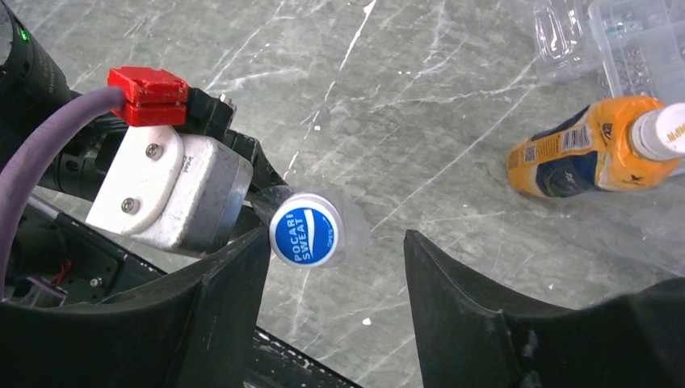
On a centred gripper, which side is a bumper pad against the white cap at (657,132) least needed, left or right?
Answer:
left
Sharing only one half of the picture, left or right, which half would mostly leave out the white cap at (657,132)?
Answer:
left
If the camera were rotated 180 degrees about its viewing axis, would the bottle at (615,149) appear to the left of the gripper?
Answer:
yes
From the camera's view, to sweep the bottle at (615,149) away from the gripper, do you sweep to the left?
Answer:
no
